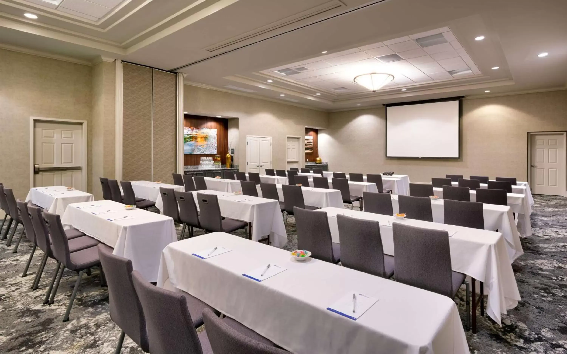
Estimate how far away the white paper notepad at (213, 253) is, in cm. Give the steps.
Edge pixels: (191, 253), (230, 250)
Real size: about 27.1 cm
Size in the image = sqrt((230 - 191)^2 + (253 - 250)^2) = 39 px
Focal length: about 320 px
Depth = focal length * real size / size in the image = 320 * 27.1 / 39 = 222.4 cm
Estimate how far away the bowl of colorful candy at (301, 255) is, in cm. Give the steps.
Edge pixels: (291, 255), (311, 255)
Real size: about 13.1 cm
Size in the image = 311 - 291 = 20 px
Depth = focal length * real size / size in the image = 320 * 13.1 / 20 = 209.6 cm
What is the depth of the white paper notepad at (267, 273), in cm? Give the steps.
Edge pixels: (242, 274), (286, 268)
Real size: about 26.0 cm
Size in the image = sqrt((286 - 242)^2 + (274 - 268)^2) = 44 px
Depth = focal length * real size / size in the image = 320 * 26.0 / 44 = 189.1 cm
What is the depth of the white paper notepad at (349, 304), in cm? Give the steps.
Edge pixels: (326, 309), (377, 300)
Real size: about 23.9 cm
Size in the image = sqrt((377 - 326)^2 + (309 - 300)^2) = 52 px
Depth = focal length * real size / size in the image = 320 * 23.9 / 52 = 147.1 cm
